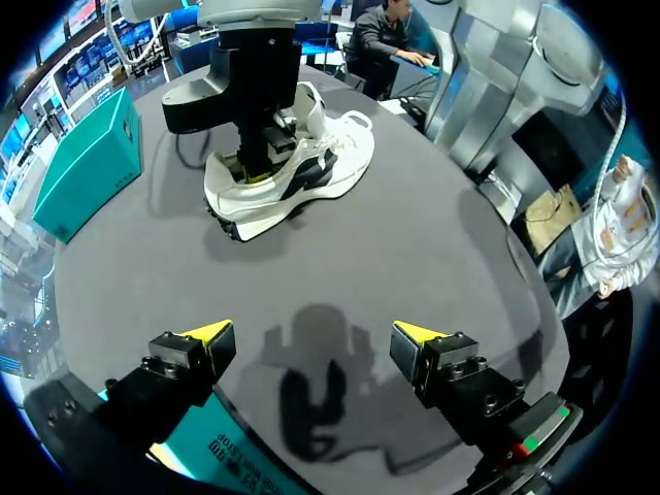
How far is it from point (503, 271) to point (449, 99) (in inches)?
24.51

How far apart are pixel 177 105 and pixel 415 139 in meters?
0.477

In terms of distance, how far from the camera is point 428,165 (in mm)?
397

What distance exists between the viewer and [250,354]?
23.4 cm

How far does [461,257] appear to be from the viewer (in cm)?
31.6

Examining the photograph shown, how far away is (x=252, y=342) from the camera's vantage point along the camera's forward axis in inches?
9.46

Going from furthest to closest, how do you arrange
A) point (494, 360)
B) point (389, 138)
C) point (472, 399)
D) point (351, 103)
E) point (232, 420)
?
1. point (351, 103)
2. point (389, 138)
3. point (494, 360)
4. point (232, 420)
5. point (472, 399)

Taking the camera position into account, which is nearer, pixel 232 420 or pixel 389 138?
pixel 232 420

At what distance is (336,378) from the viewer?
23.1 cm

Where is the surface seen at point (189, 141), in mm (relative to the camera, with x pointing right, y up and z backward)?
(-296, 232, -375)

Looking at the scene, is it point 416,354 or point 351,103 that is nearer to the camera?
point 416,354

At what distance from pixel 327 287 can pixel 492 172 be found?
3.384 ft

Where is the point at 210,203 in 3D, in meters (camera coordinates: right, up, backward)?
(-0.133, 0.051, -0.231)

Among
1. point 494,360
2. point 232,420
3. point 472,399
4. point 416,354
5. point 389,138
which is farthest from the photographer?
point 389,138

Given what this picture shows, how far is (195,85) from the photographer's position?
119 mm

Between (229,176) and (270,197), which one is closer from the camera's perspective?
(229,176)

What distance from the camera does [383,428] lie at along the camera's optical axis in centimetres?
20.4

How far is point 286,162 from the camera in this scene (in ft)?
0.808

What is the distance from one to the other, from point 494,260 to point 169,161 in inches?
26.75

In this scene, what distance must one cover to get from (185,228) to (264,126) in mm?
220

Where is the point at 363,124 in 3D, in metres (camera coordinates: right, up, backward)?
(0.090, 0.276, -0.430)

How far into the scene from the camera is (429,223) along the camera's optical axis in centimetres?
33.6

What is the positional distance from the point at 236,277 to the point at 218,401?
0.169 meters
